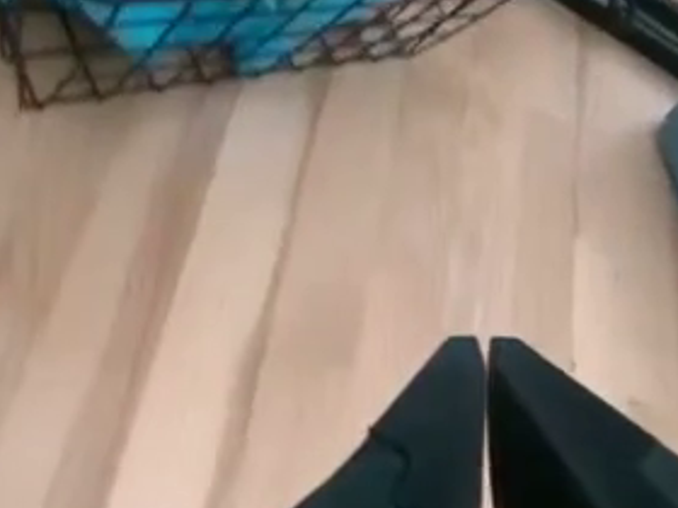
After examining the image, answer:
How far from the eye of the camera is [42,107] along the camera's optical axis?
0.361m

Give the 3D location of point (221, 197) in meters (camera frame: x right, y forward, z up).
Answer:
(-0.056, 0.387, 0.028)

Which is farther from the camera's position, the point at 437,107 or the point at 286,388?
the point at 437,107

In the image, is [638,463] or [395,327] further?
[395,327]

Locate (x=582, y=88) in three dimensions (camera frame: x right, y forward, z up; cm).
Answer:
(18.0, 56.0, 12.2)

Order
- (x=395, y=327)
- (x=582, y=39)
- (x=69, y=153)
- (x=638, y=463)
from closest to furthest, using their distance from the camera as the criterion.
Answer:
(x=638, y=463), (x=69, y=153), (x=395, y=327), (x=582, y=39)

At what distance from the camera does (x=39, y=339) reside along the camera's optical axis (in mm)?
324

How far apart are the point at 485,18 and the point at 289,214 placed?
0.235m

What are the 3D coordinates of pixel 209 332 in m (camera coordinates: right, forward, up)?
(-0.057, 0.358, -0.035)

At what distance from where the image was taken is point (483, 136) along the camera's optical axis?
0.490 metres

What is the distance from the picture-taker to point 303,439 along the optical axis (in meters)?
0.359

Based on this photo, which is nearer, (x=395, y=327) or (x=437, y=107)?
(x=395, y=327)

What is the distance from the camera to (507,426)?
8.7 cm

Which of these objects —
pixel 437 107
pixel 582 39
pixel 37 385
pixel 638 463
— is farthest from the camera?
pixel 582 39

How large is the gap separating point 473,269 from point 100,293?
0.204m

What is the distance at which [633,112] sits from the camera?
1.901 feet

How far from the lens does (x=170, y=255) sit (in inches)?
14.30

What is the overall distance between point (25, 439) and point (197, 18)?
19.2cm

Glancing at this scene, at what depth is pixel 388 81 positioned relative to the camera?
1.540 ft

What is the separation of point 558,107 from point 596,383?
19.8 cm

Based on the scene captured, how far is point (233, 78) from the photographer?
1.367 feet

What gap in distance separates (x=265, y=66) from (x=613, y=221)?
25.7 cm

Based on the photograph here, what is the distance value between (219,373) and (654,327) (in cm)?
29.7
